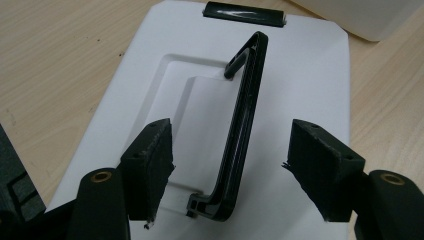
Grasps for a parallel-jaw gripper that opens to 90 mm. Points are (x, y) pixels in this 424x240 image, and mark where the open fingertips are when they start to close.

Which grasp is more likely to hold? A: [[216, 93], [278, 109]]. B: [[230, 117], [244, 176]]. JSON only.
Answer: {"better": "A", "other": "too_narrow"}

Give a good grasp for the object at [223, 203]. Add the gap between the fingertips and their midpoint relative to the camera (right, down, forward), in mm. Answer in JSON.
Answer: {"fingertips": [[213, 125], [267, 137]], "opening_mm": 33, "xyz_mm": [17, 7, 133]}

